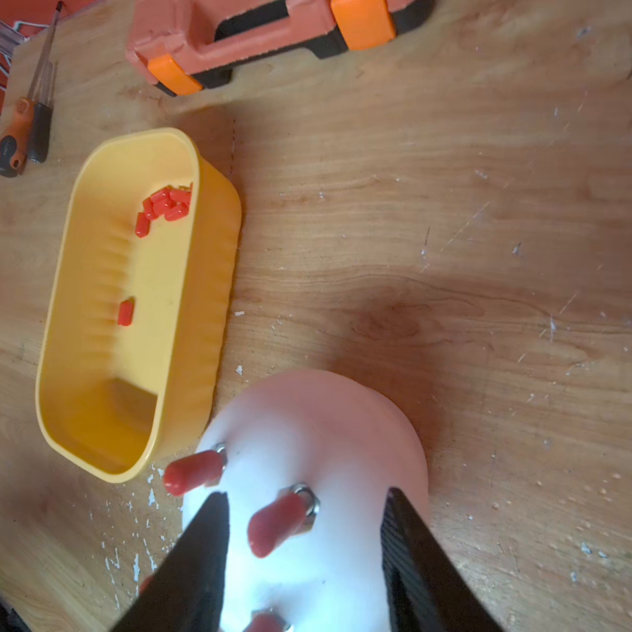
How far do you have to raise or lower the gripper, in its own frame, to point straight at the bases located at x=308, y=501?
For the arm to point straight at the bases located at x=308, y=501, its up/down shift in the gripper's frame is 2.6 cm down.

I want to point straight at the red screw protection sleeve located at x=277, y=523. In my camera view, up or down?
Shift down, then it points at the red screw protection sleeve located at x=277, y=523.

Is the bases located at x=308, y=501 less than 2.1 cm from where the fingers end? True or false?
False

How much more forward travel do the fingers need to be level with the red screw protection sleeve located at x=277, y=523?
Approximately 0.8 cm.

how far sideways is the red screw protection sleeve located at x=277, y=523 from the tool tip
About 1.0 cm left.

